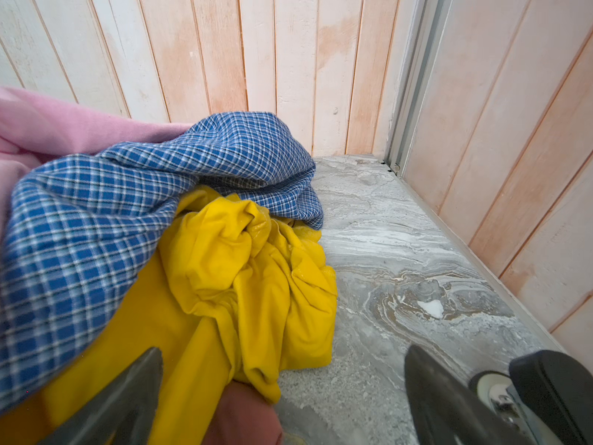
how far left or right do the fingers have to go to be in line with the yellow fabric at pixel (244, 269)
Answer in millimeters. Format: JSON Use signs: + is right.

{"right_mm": -24}

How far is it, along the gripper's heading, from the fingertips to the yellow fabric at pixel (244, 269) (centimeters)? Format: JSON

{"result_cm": 6.5}

